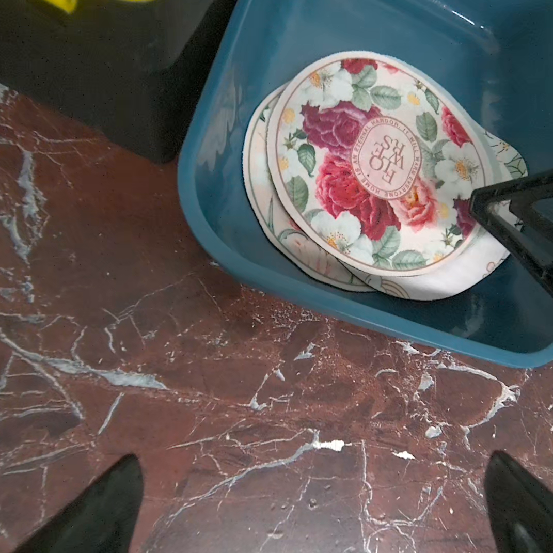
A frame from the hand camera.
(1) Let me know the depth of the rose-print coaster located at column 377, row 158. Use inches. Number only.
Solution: 10.3
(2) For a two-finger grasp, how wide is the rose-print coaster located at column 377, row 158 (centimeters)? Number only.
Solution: 17.7
